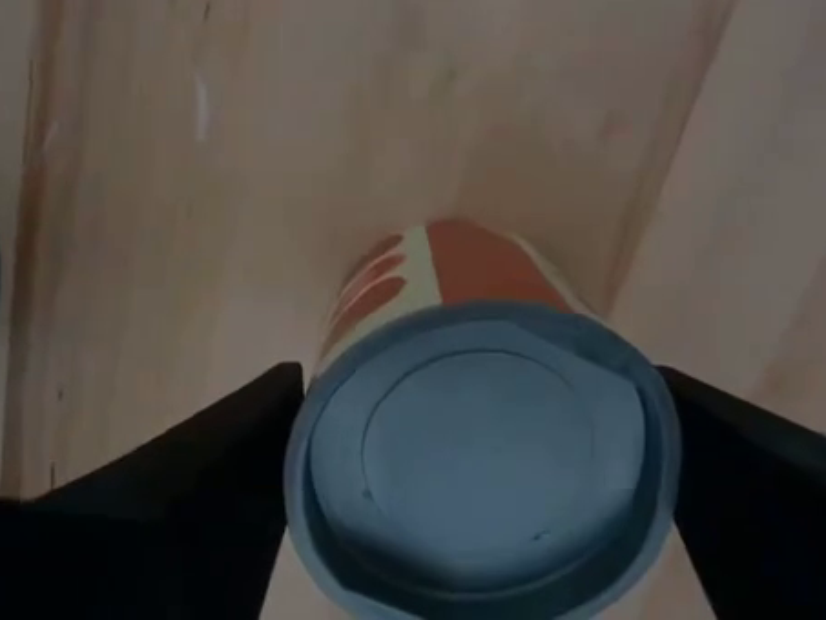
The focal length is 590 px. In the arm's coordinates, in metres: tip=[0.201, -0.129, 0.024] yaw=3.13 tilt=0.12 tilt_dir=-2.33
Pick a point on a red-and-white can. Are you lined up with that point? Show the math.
Red-and-white can: at (473, 427)
Going straight down, the gripper lands at: (487, 400)
Gap right in the picture ≈ -0.005 m
Gap up in the picture ≈ 0.004 m
Picture right, in the arm's axes = (cos(yaw), sin(yaw)) = (cos(3.13), sin(3.13)) = (-1.000, 0.012)
Picture up, in the arm's axes = (-sin(yaw), cos(yaw)) = (-0.012, -1.000)
Move = gap right · picture right + gap up · picture up = -0.005 · (-1.000, 0.012) + 0.004 · (-0.012, -1.000) = (0.005, -0.004) m
Target = tip + move = (0.201, -0.129) + (0.005, -0.004) = (0.206, -0.133) m
Length of the move = √(0.005² + (-0.004)²) = 0.006 m
Lined up (within 0.02 m)? 0.006 < 0.02, so yes
